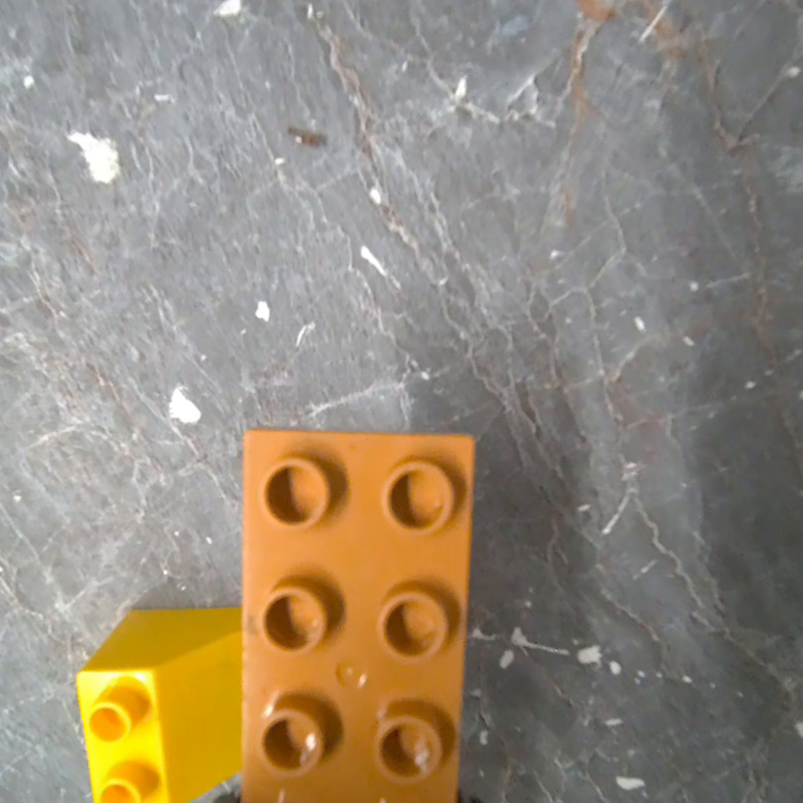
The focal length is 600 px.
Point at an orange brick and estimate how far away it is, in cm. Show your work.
Location: (356, 506)
Opposite edges: (244, 662), (463, 667)
Size in pixels = √((463 − 244)² + (667 − 662)²) = 219 px
Actual size ≈ 3.0 cm
Depth = focal length × actual size / size in pixels = 600 × 3.0 / 219 = 8.2 cm
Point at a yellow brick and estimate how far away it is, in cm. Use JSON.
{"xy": [161, 679], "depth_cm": 12.0}
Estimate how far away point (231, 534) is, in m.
0.139
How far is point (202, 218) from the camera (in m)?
0.124
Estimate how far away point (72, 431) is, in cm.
13.5
